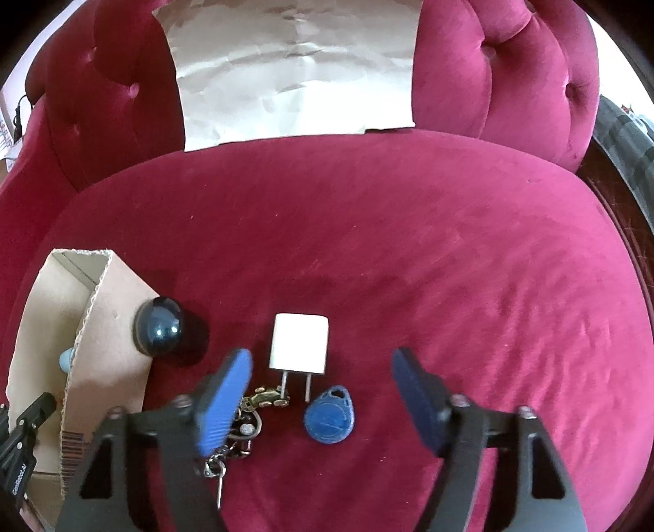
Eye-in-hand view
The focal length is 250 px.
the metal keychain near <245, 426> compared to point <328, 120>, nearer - The metal keychain near <245, 426>.
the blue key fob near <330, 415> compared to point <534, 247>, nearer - The blue key fob near <330, 415>.
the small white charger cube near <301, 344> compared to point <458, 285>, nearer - The small white charger cube near <301, 344>.
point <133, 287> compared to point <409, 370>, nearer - Point <409, 370>.
